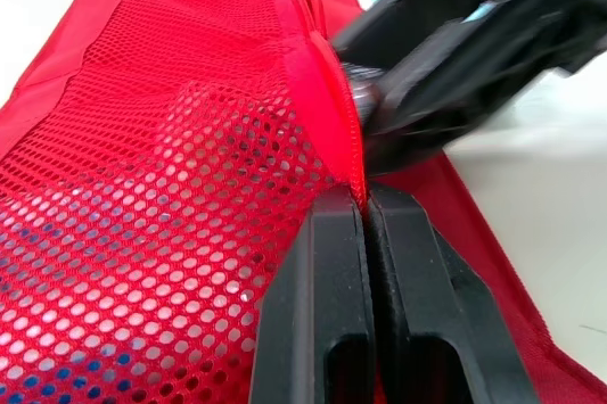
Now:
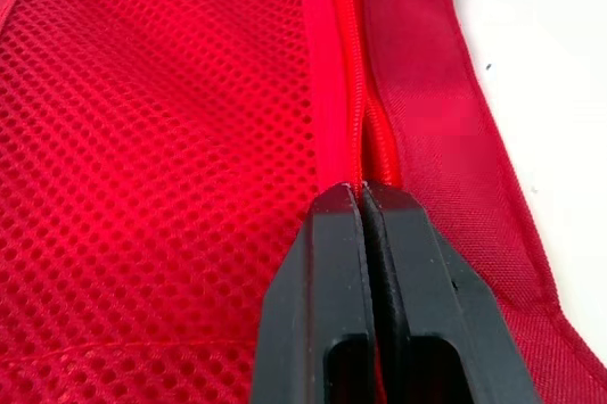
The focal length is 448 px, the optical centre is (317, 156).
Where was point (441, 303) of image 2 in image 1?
on the gripper
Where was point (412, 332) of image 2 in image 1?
on the gripper
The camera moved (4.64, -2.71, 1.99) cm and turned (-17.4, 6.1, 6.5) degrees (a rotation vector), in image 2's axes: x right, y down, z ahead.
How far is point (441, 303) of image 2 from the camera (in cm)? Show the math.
Same point in image 1: it moves with the camera, so can't triangulate
Depth ≈ 6.1 cm
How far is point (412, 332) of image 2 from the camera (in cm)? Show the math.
Same point in image 1: it moves with the camera, so can't triangulate
Depth ≈ 5.7 cm
